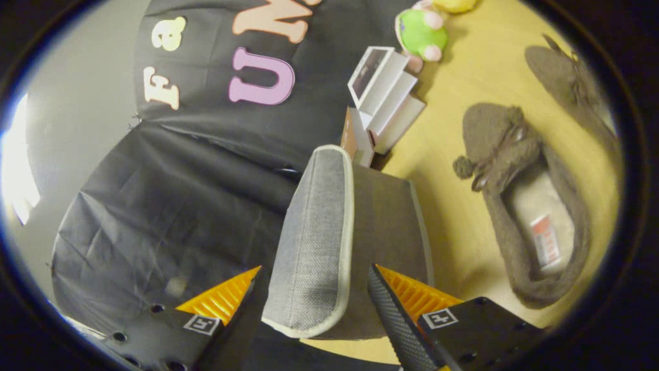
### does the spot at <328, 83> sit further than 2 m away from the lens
nope

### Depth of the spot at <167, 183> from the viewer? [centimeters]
81 cm

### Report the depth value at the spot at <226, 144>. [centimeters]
103 cm

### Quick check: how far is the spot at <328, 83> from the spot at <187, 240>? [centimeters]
95 cm

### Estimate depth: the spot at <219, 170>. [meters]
0.97 m

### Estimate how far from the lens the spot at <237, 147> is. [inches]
41 in

